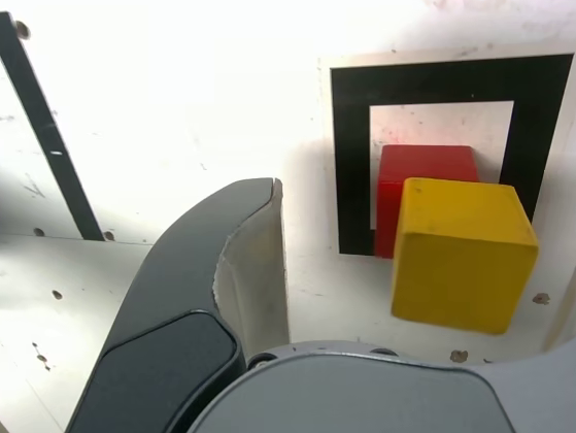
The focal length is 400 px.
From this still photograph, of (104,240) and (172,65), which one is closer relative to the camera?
(172,65)

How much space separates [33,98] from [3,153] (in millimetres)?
57

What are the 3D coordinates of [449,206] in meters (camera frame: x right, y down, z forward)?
(0.057, -0.003, 0.144)

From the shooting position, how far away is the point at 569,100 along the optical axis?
17.1 centimetres

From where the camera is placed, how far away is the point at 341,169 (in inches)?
8.35

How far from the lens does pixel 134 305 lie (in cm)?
7.7

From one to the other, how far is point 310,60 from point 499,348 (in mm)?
205

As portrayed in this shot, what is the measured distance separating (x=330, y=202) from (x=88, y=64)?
152 millimetres

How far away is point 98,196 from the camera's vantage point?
26.5 centimetres

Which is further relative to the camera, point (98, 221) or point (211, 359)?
point (98, 221)

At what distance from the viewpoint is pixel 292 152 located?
0.214 metres

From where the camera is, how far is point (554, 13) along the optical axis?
6.17 inches

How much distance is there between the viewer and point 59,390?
434mm

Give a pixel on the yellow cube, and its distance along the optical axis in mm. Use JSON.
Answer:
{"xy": [461, 257], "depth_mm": 132}

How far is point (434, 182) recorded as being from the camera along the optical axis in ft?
0.516

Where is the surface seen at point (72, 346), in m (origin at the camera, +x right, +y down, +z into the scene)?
(-0.207, 0.125, 0.377)

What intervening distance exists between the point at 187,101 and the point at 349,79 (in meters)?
0.086

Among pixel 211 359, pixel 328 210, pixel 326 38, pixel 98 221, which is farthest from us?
pixel 98 221
